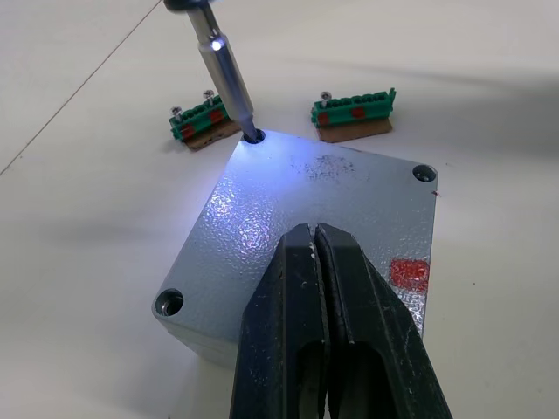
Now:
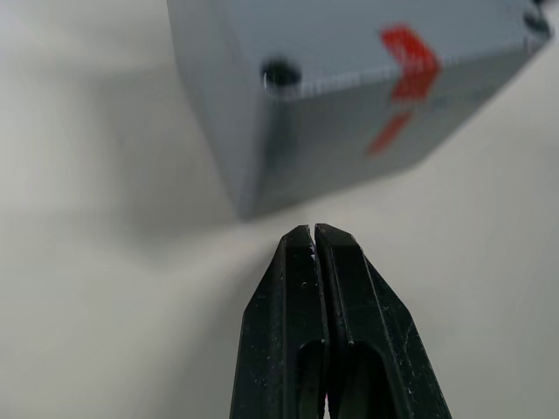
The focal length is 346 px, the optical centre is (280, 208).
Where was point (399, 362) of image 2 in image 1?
on the gripper
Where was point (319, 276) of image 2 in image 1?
on the gripper
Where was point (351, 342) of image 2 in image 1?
on the gripper
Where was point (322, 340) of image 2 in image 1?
on the gripper
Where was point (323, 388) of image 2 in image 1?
on the gripper
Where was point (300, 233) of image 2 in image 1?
on the gripper
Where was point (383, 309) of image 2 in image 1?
on the gripper
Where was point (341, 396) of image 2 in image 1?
on the gripper
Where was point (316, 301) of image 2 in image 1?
on the gripper
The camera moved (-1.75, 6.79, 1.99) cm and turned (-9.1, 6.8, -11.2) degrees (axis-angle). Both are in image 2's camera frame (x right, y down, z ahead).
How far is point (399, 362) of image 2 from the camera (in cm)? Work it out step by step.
In image 1: it moves with the camera, so can't triangulate
Depth by eye ≈ 5.5 cm
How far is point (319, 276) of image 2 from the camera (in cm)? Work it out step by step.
In image 1: it moves with the camera, so can't triangulate
Depth by eye ≈ 7.0 cm
